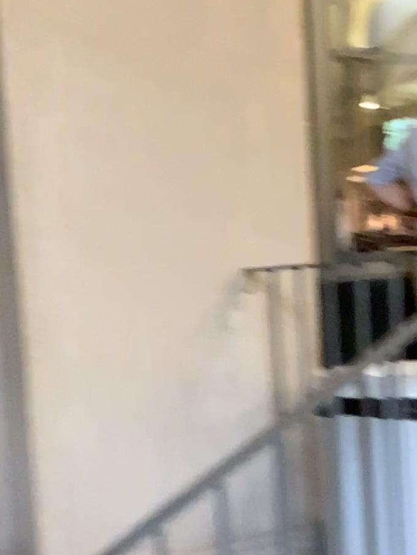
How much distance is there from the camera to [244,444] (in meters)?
2.63

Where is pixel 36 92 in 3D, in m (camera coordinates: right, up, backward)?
(-0.41, 0.43, -2.37)

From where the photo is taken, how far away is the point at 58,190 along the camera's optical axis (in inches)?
94.5

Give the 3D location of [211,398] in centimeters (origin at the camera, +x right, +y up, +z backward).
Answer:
(1, -32, -260)

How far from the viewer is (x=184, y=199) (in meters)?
2.59

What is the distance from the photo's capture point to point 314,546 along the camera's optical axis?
102 inches

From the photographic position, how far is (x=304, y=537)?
2.60 metres

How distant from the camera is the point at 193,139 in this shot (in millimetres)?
2612

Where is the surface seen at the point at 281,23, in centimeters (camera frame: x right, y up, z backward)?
(19, 68, -275)

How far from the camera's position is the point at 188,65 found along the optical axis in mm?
2609

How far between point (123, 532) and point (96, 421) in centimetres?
29

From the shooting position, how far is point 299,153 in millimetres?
2814

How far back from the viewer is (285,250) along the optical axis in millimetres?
2817
